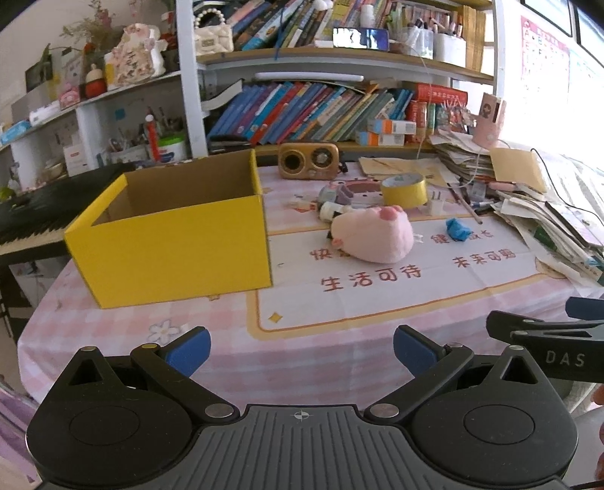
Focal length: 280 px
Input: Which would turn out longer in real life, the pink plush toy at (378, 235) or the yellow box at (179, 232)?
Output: the yellow box
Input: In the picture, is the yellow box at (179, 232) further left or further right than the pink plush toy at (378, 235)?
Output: left
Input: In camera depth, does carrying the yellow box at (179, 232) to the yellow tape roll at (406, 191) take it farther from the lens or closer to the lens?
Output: farther
